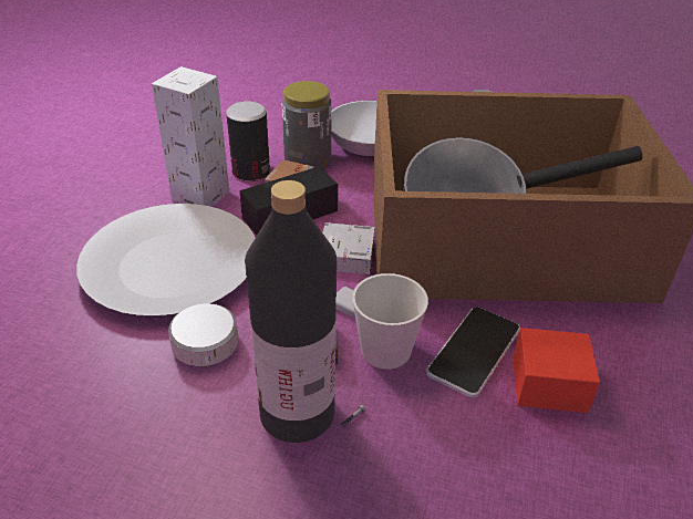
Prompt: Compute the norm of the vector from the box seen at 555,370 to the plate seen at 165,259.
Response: Straight line: 56.7 centimetres.

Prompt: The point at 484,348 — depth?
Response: I'd estimate 87.6 centimetres.

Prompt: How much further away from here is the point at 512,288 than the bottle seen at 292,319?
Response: by 29.9 centimetres

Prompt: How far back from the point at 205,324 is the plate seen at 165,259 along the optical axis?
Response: 14.6 centimetres behind.

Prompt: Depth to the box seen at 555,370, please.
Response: Somewhere near 78.7 centimetres.

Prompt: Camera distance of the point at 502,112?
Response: It's 108.9 centimetres away.

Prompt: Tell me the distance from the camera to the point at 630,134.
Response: Estimated at 104.7 centimetres.

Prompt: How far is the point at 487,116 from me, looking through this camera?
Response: Its depth is about 109.4 centimetres.

